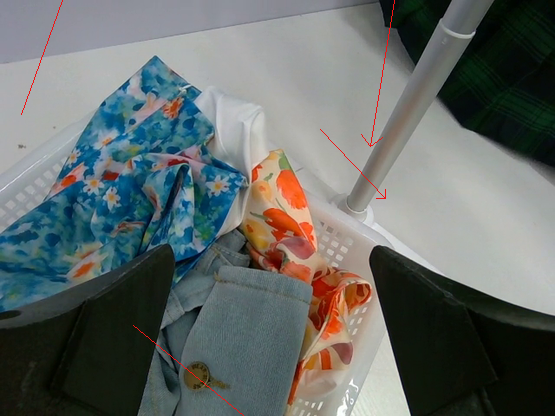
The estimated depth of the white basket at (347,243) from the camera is 31.2cm.
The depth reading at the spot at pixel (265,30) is 61.4cm.
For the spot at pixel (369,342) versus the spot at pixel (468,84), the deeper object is the spot at pixel (468,84).
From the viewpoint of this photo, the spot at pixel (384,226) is 42.8cm away.
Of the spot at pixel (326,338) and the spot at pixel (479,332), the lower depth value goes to the spot at pixel (479,332).
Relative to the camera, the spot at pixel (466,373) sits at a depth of 7.7cm.
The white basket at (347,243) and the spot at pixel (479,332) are 24.1cm apart.
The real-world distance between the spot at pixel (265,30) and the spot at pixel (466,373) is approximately 65.5cm.
